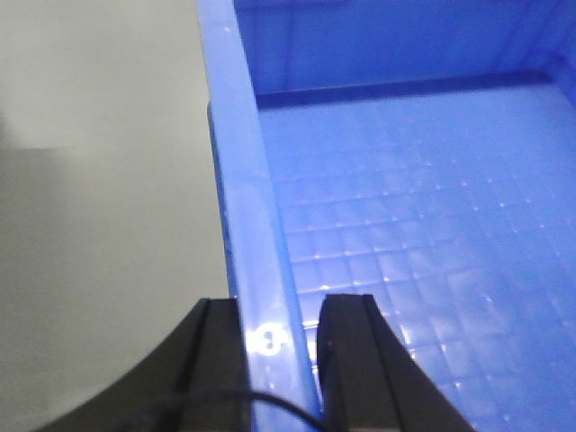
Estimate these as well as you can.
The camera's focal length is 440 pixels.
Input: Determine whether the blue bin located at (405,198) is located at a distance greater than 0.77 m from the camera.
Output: no
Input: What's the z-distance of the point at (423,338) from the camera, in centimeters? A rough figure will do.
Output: 27
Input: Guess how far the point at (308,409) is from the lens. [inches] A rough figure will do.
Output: 4
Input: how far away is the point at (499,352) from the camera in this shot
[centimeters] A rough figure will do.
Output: 27
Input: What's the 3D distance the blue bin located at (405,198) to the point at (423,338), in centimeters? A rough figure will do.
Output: 11
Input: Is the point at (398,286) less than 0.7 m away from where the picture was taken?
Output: yes
